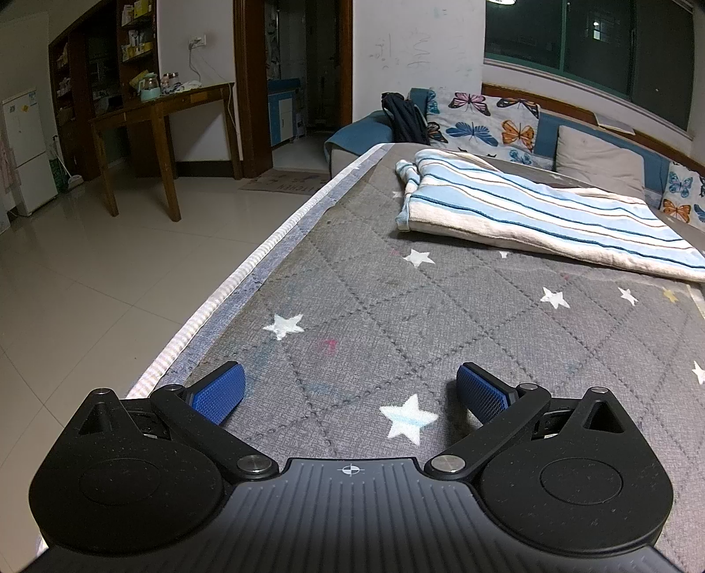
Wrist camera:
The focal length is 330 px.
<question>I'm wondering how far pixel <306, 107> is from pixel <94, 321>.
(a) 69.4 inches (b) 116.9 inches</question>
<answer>(b) 116.9 inches</answer>
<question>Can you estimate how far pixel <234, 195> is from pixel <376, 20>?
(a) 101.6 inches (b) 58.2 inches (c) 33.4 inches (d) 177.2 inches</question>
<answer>(b) 58.2 inches</answer>
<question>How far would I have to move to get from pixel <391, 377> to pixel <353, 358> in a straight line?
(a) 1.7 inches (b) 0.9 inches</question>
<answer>(b) 0.9 inches</answer>
